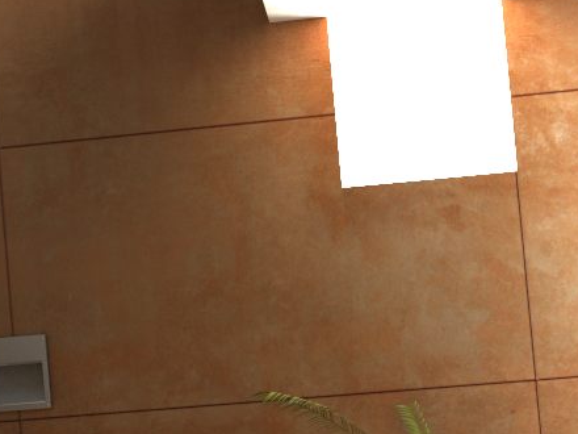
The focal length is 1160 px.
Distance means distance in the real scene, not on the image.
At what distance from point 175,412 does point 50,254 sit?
2.34 ft

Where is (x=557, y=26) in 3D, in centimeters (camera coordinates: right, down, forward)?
(92, -65, 406)

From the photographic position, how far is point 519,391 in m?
3.99

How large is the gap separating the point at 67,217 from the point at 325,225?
0.91 metres

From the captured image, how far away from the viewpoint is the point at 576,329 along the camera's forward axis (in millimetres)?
3994

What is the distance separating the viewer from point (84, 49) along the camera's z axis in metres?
4.14

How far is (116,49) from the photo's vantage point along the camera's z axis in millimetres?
4132

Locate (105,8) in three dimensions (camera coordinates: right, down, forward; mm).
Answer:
(-652, -739, 4142)

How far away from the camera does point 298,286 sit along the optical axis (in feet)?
13.3

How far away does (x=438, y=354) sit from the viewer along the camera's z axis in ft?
13.2

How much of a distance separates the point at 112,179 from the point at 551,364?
64.9 inches

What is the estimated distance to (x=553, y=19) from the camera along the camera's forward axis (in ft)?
13.3

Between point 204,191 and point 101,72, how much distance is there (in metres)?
0.56

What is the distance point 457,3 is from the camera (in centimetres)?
410

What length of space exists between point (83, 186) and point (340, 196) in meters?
0.91

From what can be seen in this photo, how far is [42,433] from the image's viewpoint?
407 centimetres

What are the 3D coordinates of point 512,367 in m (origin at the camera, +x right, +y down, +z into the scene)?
(0.76, 0.51, 4.00)

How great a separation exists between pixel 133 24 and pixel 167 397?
1.32 meters
